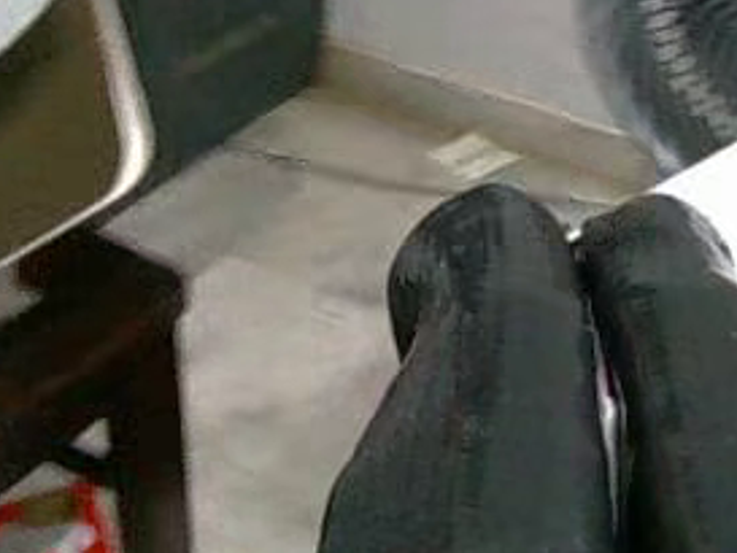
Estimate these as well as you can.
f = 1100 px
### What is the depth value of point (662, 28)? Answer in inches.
22.1 in

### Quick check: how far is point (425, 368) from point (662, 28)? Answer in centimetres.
53.2 cm

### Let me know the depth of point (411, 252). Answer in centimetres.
9.4 cm

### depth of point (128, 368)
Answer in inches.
25.5 in

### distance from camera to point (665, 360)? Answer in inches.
2.7 in

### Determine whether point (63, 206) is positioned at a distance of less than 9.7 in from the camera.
no

